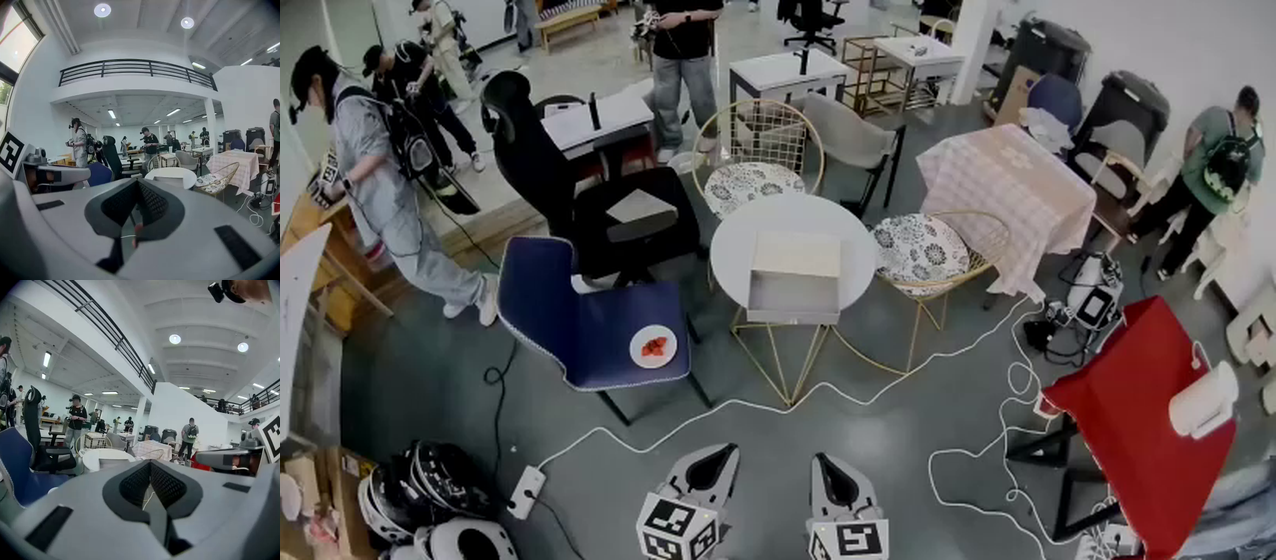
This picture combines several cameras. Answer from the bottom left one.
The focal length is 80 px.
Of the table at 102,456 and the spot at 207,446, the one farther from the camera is the spot at 207,446.
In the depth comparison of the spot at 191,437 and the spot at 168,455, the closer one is the spot at 168,455.
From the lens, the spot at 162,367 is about 16.9 ft away.
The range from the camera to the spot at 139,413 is 12.4 ft.
